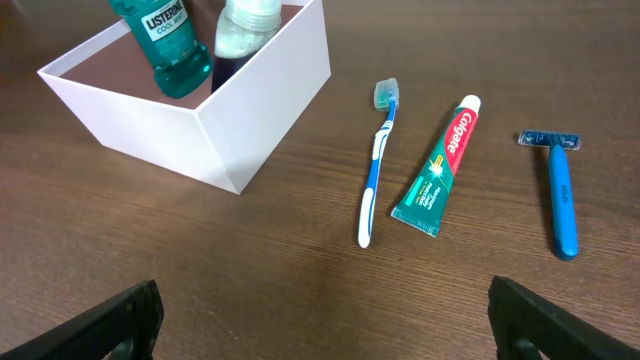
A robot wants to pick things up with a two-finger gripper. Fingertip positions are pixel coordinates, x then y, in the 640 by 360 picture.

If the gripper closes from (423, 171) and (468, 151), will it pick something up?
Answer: No

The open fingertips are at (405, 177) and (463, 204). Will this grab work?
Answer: Yes

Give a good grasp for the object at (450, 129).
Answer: [[421, 152], [473, 171]]

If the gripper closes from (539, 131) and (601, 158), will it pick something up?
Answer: No

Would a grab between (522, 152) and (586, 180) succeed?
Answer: Yes

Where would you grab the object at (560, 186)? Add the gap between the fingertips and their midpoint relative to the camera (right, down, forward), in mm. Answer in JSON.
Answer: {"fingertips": [[528, 185], [581, 194]], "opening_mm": 34, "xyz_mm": [175, 8, 237]}

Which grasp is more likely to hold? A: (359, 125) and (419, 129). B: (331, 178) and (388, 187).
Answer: A

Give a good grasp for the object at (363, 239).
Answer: [[361, 153], [397, 154]]

